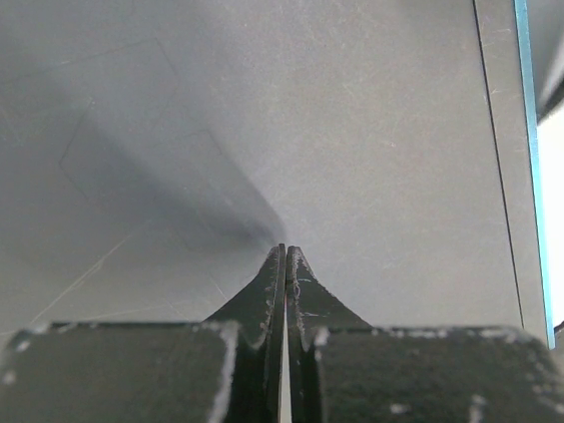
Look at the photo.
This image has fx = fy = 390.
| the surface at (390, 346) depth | 33 mm |
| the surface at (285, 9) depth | 126 mm |
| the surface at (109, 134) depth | 130 mm |
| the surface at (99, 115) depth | 126 mm |
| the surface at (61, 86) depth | 120 mm |
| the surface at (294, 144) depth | 147 mm |
